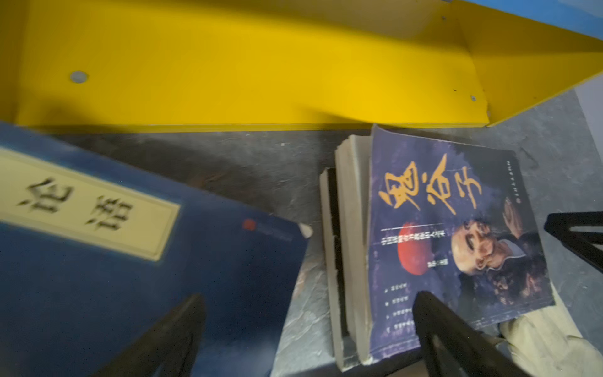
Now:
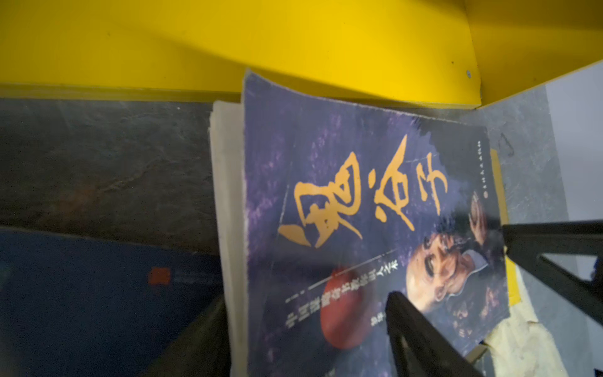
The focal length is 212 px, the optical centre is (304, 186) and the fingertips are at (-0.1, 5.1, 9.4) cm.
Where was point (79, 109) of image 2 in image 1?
[198, 136]
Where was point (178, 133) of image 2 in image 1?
[246, 149]
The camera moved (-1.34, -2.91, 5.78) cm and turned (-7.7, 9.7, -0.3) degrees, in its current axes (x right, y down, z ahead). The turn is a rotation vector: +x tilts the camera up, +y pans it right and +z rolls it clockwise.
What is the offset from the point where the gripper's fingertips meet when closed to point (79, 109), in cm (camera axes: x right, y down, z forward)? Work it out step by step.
Same point in image 1: (198, 136)
Lens distortion: small
With the camera's turn undone = (198, 136) rotated by (7.7, -9.7, 0.3) degrees = (142, 96)
Disparity in x = 142 - 79 = 63 px
Pixels from centre = 142 - 304 = -162 px
Depth = (focal length × move right - pixels from centre × move ahead) / disparity = (212 × (-1.34) - (-162) × 5.78) / 63 = (-284.08 - (-936.36)) / 63 = 652.28 / 63 = 10.4 cm
Right of the camera ≈ -11.1 cm
Down from the camera ≈ -3.5 cm
Offset = (right, down, depth) - fingertips = (-11.1, -3.5, 10.4) - (-0.1, 5.1, 9.4) = (-11.0, -8.6, 1.0) cm
Would closing now pinch that exact spot? no
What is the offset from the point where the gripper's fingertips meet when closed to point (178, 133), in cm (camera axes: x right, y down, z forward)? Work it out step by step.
Same point in image 1: (246, 149)
Lens distortion: small
With the camera's turn undone = (246, 149) rotated by (7.7, -9.7, 0.3) degrees = (203, 115)
Disparity in x = 203 - 178 = 25 px
Pixels from centre = 203 - 304 = -101 px
Depth = (focal length × move right - pixels from centre × move ahead) / disparity = (212 × (-1.34) - (-101) × 5.78) / 25 = (-284.08 - (-583.78)) / 25 = 299.7 / 25 = 12.0 cm
Right of the camera ≈ -7.2 cm
Down from the camera ≈ -2.8 cm
Offset = (right, down, depth) - fingertips = (-7.2, -2.8, 12.0) - (-0.1, 5.1, 9.4) = (-7.1, -7.9, 2.6) cm
Would closing now pinch that exact spot? no
